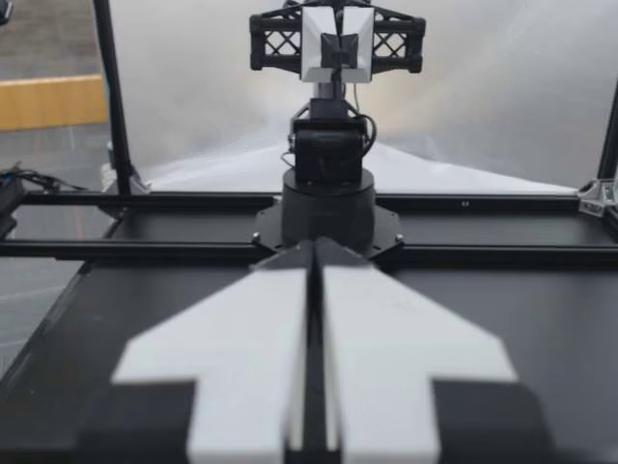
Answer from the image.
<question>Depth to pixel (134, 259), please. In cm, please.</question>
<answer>78.6 cm</answer>
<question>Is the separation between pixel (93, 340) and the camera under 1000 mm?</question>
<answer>Yes</answer>
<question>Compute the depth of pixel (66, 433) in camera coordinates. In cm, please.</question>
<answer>51.8 cm</answer>
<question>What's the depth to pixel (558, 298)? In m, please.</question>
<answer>0.679 m</answer>
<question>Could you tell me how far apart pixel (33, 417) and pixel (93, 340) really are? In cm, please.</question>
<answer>11.2 cm</answer>
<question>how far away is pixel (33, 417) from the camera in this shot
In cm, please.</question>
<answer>53.6 cm</answer>
